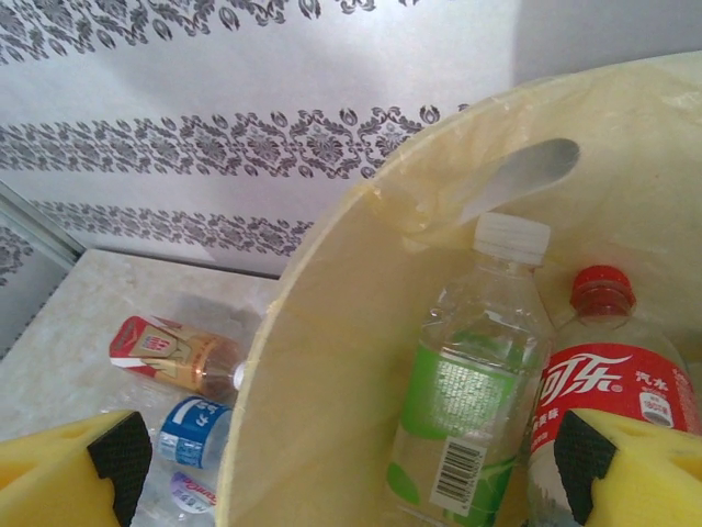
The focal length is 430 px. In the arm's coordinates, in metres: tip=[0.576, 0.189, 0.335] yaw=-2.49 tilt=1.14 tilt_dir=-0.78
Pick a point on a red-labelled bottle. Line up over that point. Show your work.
Red-labelled bottle: pixel (615, 365)
Spot straight below the gripper: (438, 520)
Gap right in the image ≈ 0.081 m
Gap up in the image ≈ 0.044 m
Image right, in the arm's axes = (cos(yaw), sin(yaw)) = (cos(-2.49), sin(-2.49)) = (-0.795, -0.606)
Image up, in the arm's axes = (-sin(yaw), cos(yaw)) = (0.606, -0.795)
Move = gap right × image right + gap up × image up = 0.081 × (-0.795, -0.606) + 0.044 × (0.606, -0.795) = (-0.038, -0.084) m
Target = tip + move = (0.576, 0.189) + (-0.038, -0.084) = (0.538, 0.105) m
Distance to move = √((-0.038)² + (-0.084)²) = 0.092 m
Lined up already (within 0.02 m)? 0.092 ≥ 0.02, so no
